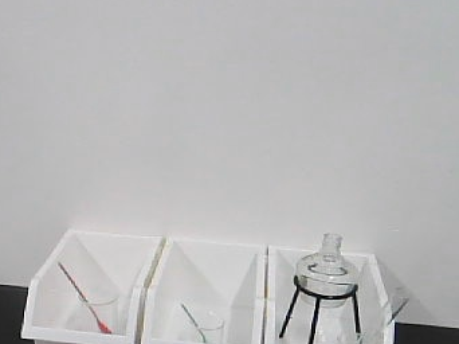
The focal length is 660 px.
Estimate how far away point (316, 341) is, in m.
0.966
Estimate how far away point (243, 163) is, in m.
0.967
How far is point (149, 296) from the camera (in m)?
0.885
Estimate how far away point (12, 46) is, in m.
0.967
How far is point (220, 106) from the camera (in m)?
0.943
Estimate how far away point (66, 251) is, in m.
1.033
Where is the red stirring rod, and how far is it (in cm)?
(104, 328), 99.2 cm
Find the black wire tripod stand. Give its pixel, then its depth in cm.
(312, 331), 98.3 cm
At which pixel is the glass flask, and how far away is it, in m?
(329, 274), 0.847 m
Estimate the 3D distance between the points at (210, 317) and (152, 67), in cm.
38.0
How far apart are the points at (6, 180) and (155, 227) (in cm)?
24.9
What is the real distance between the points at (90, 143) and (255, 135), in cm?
24.7
